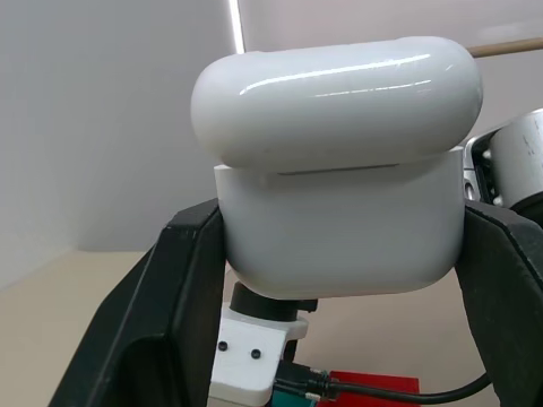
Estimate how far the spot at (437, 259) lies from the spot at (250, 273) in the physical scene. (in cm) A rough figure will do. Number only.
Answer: 4
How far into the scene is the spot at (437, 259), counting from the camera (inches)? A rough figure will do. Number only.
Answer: 3
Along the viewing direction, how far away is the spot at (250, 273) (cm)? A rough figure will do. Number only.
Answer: 9
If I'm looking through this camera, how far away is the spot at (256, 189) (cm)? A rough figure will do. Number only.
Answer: 9
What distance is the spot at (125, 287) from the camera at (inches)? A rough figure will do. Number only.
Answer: 3
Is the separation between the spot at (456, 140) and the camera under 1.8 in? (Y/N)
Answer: N
